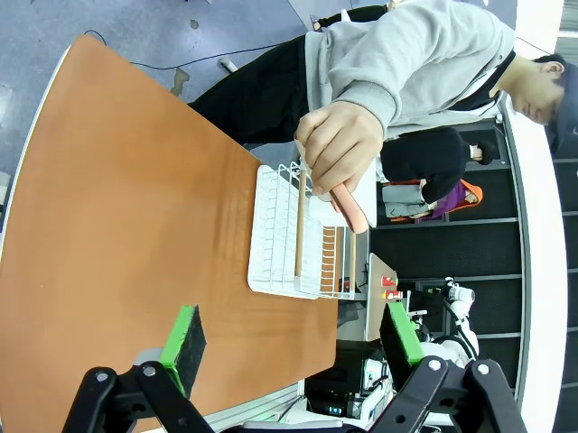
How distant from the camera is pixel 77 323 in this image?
0.360 m

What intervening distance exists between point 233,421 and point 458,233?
15.738ft

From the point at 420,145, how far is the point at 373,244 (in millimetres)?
3042

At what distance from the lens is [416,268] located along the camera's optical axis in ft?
15.868

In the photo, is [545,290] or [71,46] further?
[545,290]

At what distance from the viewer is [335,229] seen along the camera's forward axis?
128.1cm

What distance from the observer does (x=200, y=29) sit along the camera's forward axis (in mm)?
1821

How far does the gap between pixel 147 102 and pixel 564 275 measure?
5306 millimetres

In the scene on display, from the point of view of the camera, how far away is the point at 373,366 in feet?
6.714

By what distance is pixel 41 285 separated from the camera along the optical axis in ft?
1.052

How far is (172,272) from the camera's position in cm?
53.6

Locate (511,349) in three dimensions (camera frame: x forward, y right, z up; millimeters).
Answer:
(3826, 3335, -1916)

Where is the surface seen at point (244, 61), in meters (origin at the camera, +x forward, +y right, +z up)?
(2.290, -0.338, 1.223)

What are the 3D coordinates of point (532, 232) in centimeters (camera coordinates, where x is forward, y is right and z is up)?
(393.0, 363.5, -16.1)

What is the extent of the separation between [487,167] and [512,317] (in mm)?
2469

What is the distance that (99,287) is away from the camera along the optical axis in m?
0.402

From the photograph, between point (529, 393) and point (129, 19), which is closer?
point (129, 19)

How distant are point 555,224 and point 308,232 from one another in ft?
15.657

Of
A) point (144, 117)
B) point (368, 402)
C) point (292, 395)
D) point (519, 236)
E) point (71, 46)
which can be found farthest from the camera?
point (519, 236)

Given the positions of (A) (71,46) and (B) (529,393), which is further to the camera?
(B) (529,393)

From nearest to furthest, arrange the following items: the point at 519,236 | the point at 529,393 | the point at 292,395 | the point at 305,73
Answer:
the point at 305,73, the point at 292,395, the point at 529,393, the point at 519,236

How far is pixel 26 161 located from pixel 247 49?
238.5 centimetres

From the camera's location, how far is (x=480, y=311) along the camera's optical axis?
13.790 ft
